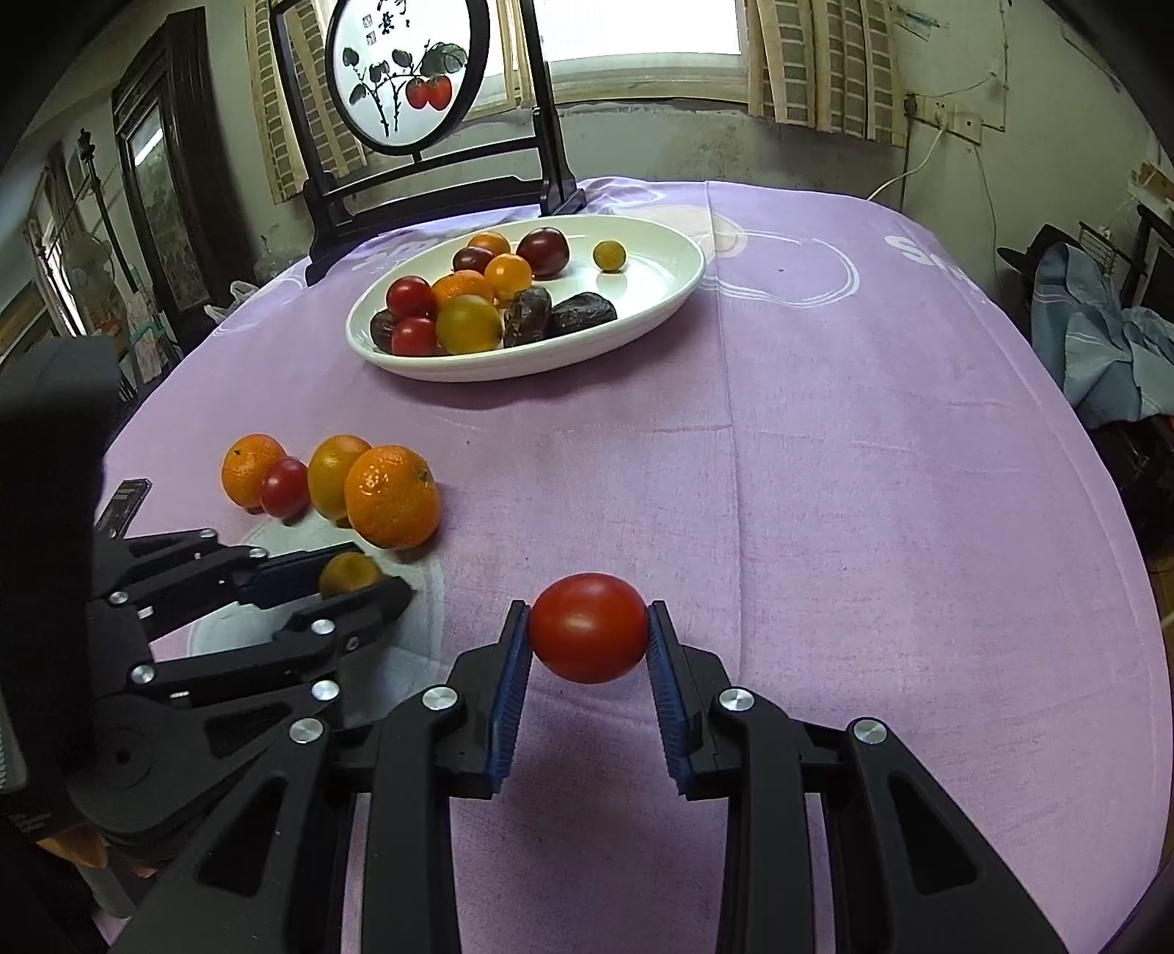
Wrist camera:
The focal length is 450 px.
how wide would u say the red tomato is
[cm] Return JSON. Answer: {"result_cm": 3.1}
Of the purple tablecloth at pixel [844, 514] and the red tomato, which is a longer way from the camera? Return JSON. Answer: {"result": "purple tablecloth"}
